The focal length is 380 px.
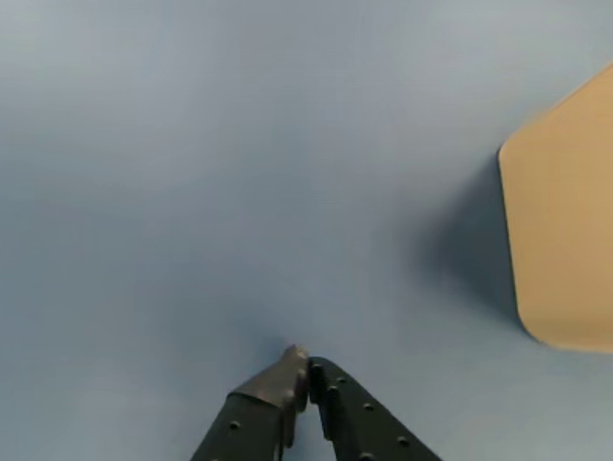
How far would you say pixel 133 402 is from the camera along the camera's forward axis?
133mm

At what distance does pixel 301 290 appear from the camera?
5.93 inches

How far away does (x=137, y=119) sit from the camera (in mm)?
151

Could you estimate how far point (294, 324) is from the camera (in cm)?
14.8

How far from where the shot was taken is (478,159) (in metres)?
0.17

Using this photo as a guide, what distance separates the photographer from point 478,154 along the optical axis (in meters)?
0.17

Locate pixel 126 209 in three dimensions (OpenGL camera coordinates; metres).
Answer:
(-0.073, 0.008, -0.144)

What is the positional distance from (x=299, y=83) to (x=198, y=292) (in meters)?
0.10

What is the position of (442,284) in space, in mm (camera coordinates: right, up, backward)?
(50, -20, -160)

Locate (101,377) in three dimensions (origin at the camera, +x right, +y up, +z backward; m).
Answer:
(-0.076, -0.055, -0.133)

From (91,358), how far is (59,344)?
13mm

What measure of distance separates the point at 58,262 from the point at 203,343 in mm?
66

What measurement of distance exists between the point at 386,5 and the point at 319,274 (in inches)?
4.94

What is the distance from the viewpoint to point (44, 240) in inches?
5.39

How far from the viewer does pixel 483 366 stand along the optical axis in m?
0.16

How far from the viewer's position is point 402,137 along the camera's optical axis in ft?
0.55

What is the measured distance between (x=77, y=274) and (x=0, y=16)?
0.13 metres
